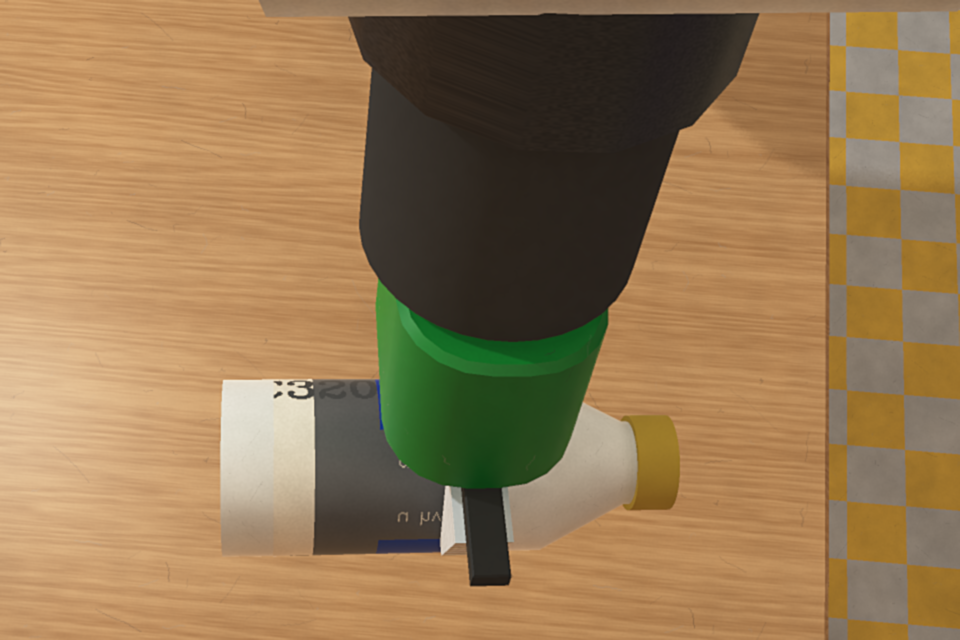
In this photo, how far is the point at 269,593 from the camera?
0.546 metres

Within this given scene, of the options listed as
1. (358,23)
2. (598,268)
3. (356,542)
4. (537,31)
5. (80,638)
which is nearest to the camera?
(537,31)

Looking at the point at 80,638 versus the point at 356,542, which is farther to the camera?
the point at 80,638

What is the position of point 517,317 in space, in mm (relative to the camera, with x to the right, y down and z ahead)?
(8, -1, 319)

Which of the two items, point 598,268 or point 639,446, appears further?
point 639,446

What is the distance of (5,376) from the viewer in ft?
1.895

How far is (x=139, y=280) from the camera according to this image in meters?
0.592

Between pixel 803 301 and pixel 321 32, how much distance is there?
244 mm

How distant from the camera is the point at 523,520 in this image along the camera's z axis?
0.419 meters

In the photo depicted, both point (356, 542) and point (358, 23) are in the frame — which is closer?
point (358, 23)

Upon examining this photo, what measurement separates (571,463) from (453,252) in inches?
5.21

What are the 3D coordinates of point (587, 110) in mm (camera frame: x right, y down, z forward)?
(20, -38, 258)

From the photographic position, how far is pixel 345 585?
0.546 m

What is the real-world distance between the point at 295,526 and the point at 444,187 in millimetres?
153

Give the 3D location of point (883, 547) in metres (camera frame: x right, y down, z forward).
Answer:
(0.375, 0.212, 1.312)

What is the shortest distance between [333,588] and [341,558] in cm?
1.2

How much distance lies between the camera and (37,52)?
0.631 meters

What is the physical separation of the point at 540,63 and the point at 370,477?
18.8 cm

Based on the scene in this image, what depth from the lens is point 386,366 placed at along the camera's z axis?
1.190 ft

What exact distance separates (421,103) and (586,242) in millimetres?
55

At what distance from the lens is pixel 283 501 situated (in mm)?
405

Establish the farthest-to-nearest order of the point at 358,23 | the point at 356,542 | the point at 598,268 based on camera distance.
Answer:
the point at 356,542
the point at 598,268
the point at 358,23

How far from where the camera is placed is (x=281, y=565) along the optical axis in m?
0.549
